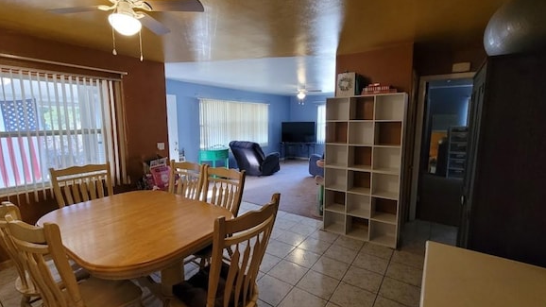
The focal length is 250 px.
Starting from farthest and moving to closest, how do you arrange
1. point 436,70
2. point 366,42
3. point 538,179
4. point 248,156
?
point 248,156, point 436,70, point 366,42, point 538,179

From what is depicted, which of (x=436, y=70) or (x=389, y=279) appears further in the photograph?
(x=436, y=70)

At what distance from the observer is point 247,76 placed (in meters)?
5.14

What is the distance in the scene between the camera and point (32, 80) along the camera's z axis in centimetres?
227

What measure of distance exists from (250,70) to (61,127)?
300 centimetres

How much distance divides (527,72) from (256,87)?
6091 mm

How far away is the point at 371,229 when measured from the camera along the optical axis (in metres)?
2.97

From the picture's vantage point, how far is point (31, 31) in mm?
2116

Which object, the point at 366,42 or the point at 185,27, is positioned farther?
the point at 366,42

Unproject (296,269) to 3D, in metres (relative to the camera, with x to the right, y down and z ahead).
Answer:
(0.21, 1.09, 2.35)

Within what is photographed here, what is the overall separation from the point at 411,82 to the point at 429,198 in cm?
176

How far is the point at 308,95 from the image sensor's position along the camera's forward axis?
29.9 ft

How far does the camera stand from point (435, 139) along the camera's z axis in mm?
3566

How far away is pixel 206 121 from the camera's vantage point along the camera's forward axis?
638cm

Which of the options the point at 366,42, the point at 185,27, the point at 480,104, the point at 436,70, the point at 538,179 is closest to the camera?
the point at 538,179

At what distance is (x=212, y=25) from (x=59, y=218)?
1807 mm

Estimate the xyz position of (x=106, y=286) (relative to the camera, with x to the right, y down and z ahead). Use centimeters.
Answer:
(-97, 77, 140)

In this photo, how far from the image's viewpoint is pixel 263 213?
3.81 feet

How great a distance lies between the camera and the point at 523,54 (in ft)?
4.27

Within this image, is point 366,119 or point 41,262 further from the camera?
point 366,119

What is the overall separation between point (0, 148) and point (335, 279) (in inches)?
127

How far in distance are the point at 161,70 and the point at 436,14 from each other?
314cm

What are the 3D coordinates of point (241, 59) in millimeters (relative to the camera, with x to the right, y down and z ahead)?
(-463, -1343, 3551)
